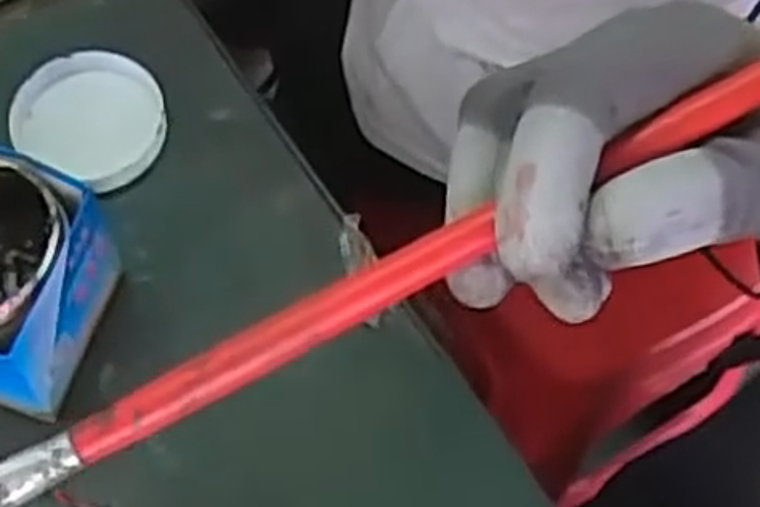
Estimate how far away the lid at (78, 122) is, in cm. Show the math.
Edges: (7, 122), (167, 122)
Real size ≈ 9.3 cm
Size in the image = 167 − 7 = 160 px
Focal length ≈ 1140 px
Distance from the camera = focal length × real size / size in the image = 1140 × 9.3 / 160 = 66.3 cm
